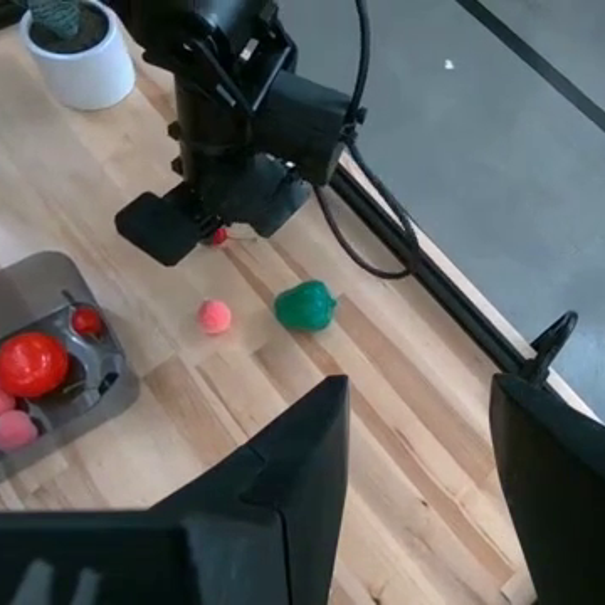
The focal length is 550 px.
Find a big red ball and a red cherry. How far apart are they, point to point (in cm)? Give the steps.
Big red ball: pixel (34, 358), depth ≈ 45.9 cm
Red cherry: pixel (86, 321), depth ≈ 49.9 cm
Offset in the image plane ≈ 3.8 cm
Depth offset = 49.9 - 45.9 = 4.0 cm
Straight-line distance = √(offset in the image plane² + depth offset²) = √(3.8² + 4.0²) = 5.5 cm
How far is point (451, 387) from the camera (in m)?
0.537
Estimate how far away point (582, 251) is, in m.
1.671
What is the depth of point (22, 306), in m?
0.493
